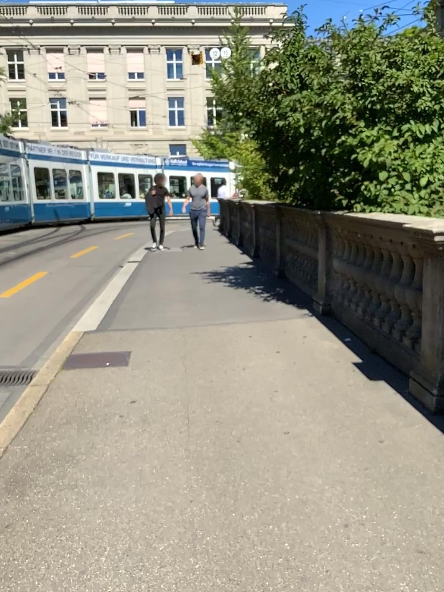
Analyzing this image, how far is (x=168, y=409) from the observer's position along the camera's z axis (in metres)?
4.23

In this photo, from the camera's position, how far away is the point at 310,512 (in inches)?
111

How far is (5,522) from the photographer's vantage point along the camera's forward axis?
285 centimetres

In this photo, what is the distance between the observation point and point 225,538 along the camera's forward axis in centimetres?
266

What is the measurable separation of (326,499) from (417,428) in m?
0.99

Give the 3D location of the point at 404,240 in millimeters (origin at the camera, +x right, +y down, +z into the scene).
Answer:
(1188, -359, 4528)

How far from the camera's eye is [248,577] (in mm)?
2387

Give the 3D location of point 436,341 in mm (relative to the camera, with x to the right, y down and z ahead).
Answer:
(1263, 266, 4059)

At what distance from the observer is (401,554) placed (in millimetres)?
2470

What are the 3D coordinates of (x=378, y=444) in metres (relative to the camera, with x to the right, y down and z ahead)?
(0.80, 0.76, 3.49)

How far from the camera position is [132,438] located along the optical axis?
3.79 m

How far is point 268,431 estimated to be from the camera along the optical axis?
377 centimetres

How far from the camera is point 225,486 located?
3131mm
